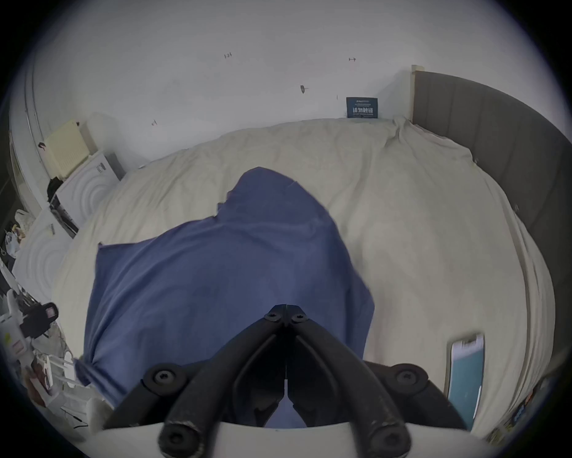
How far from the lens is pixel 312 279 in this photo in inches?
8.65

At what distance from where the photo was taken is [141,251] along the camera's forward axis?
309 mm

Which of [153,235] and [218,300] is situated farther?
[153,235]

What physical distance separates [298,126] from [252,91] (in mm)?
342

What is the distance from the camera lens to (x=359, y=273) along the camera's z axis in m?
0.214

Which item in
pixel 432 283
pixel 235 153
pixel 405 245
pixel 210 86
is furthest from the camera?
pixel 210 86

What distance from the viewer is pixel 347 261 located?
0.717 ft

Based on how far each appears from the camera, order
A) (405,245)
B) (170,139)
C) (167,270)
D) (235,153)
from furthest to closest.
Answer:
(170,139) → (235,153) → (167,270) → (405,245)

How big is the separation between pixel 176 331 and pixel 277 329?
220mm

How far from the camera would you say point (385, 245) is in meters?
0.232

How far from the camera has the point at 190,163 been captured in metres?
0.631

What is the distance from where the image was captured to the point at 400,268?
8.11 inches

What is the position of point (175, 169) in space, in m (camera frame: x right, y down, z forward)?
(-0.484, -0.262, 0.638)

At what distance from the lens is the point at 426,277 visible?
187 mm

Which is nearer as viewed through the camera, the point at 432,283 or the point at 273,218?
the point at 432,283

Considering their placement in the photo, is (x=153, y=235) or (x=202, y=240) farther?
(x=153, y=235)

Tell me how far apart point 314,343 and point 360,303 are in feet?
0.484

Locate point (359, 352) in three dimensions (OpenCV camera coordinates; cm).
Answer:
(8.3, 13.8, 15.2)

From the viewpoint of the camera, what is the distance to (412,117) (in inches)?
24.47

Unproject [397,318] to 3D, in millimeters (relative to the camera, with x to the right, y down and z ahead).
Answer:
(137, 109, 168)

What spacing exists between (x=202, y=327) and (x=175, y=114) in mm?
1177

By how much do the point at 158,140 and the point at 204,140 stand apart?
39.7 cm

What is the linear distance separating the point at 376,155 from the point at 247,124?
29.76 inches
